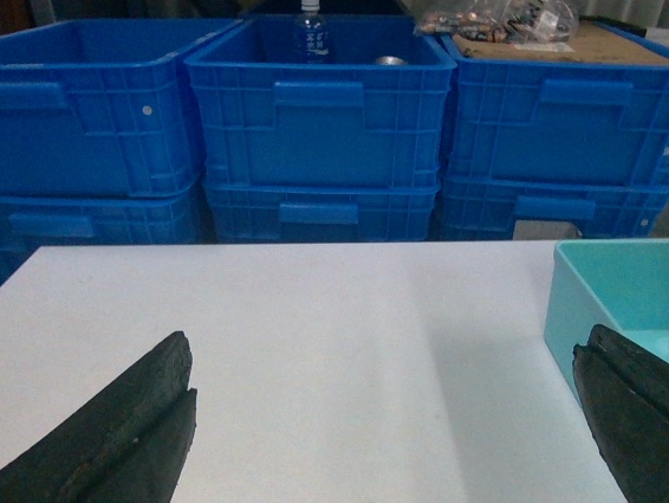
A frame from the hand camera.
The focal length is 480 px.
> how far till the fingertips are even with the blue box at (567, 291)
About 23.7 cm, forward only.
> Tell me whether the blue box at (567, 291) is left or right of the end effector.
From what I can see, right.
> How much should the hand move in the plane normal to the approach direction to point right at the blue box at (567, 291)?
It's 17.4 cm right and 17.2 cm down.
